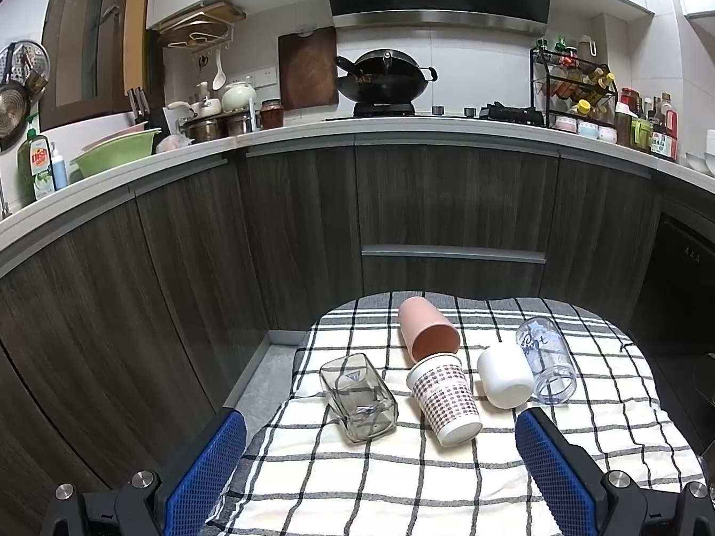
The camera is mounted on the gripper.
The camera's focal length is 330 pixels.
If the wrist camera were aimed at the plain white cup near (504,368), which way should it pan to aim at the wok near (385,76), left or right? Left
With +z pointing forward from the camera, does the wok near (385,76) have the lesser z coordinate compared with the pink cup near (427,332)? No
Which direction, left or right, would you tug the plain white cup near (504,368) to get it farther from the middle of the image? Right
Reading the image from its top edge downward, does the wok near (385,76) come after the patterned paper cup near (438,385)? No
